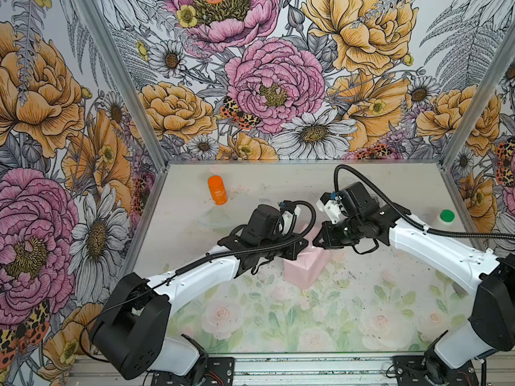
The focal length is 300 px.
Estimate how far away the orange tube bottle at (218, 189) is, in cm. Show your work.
Actual span ≈ 11.6 cm
Edge pixels: (213, 174), (223, 204)
Span in the image = √((223 - 213)² + (204 - 174)²) = 32 px
Depth = focal length × actual span / span in the image = 300 × 11.6 / 32 = 108.8 cm
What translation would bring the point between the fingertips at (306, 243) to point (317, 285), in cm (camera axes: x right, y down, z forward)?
3.6, 13.8, 6.0
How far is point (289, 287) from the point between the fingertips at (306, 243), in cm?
16.1
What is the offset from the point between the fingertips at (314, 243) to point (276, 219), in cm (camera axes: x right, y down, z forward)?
-9.7, -7.8, -14.1
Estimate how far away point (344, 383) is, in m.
0.743
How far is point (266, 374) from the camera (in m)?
0.765
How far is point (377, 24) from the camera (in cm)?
88.8
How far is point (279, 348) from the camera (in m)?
0.795
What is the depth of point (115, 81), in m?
0.964
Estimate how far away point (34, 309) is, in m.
0.654
